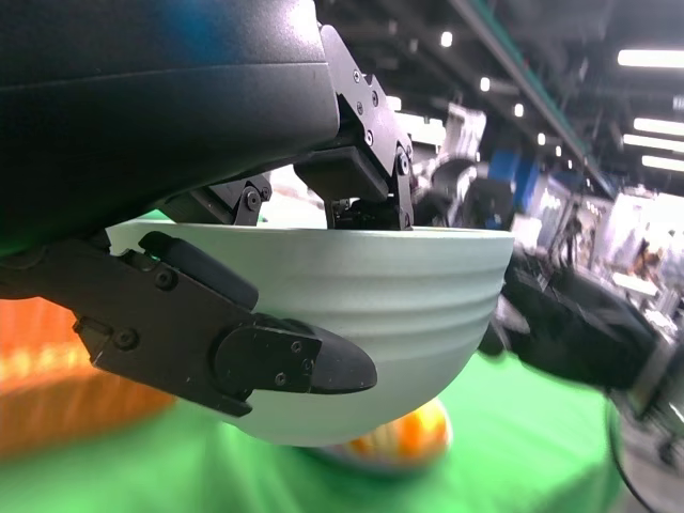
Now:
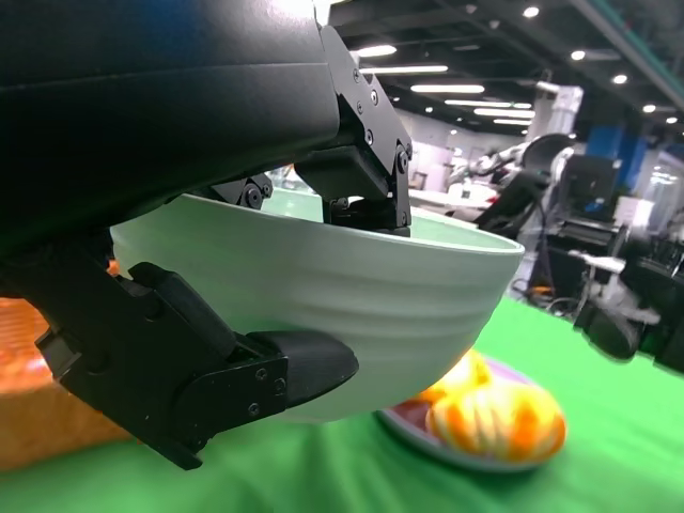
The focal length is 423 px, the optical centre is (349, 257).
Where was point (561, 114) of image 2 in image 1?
[468, 136]
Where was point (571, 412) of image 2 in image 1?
[455, 416]
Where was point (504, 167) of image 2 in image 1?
[417, 183]
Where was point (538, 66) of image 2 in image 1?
[450, 88]
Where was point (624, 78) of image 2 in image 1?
[522, 109]
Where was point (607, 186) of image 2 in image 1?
[505, 206]
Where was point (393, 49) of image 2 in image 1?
hidden
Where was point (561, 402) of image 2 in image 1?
[447, 406]
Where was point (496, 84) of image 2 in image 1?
[413, 101]
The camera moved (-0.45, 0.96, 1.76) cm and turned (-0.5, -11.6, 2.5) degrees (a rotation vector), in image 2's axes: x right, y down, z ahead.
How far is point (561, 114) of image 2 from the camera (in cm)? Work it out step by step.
Match in image 1: (468, 136)
Lens distortion: small
Corrected for the turn = (468, 136) rotated by (0.5, 11.6, -2.5) degrees = (562, 114)
Parallax in x = 562 - 561 = 1 px, too small to triangulate
Estimated depth ~ 263.8 cm
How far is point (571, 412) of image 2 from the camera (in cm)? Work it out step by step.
Match in image 1: (455, 416)
Lens distortion: small
Corrected for the turn = (455, 416) rotated by (0.5, 11.6, -2.5) degrees = (559, 417)
Parallax in x = 559 - 571 = -12 px
Pixels from centre = 559 - 349 = 210 px
Depth = (focal length * move right - pixels from centre * move ahead) / parallax = (423 * (-0.45) - 210 * 1.76) / (-12) = (-190.35 - 369.6) / (-12) = -559.95 / (-12) = 46.7 cm
